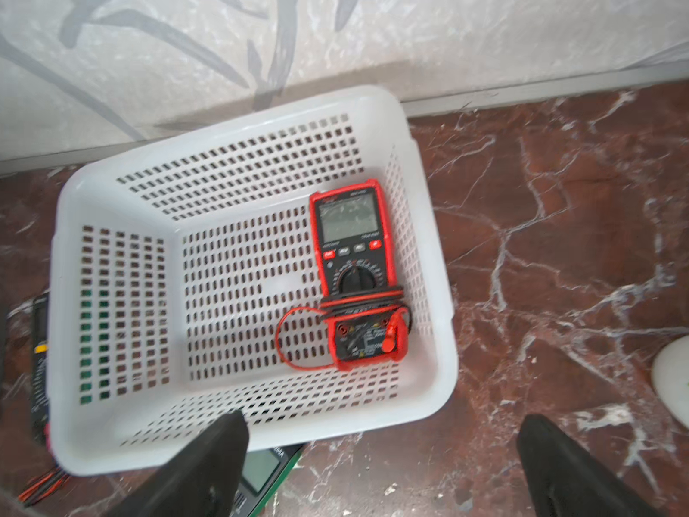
the white perforated basket at [184, 259] measured width - 36 cm
larger camera distance the green multimeter at [267, 465] or the white perforated basket at [184, 259] - the white perforated basket
Distance (the white perforated basket at [184, 259], the green multimeter at [267, 465]) - 25 cm
